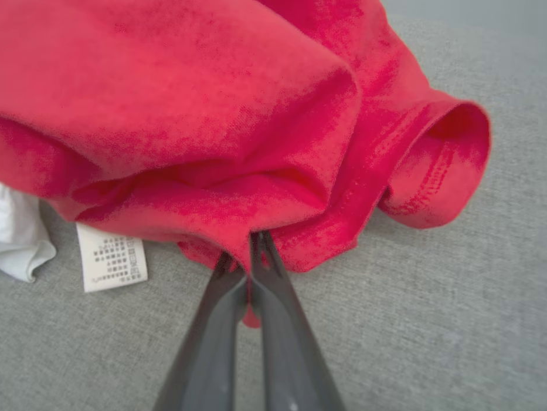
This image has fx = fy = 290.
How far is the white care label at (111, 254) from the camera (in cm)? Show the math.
True size ≈ 2.6 cm
Edge pixels: (81, 258), (143, 250)
Apparent size = √((143 − 81)² + (258 − 250)²) = 63 px
Distance from the camera = focal length × true size / apparent size = 290 × 2.6 / 63 = 12.0 cm
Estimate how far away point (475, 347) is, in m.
0.107
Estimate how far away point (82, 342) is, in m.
0.125
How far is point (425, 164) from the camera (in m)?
0.107
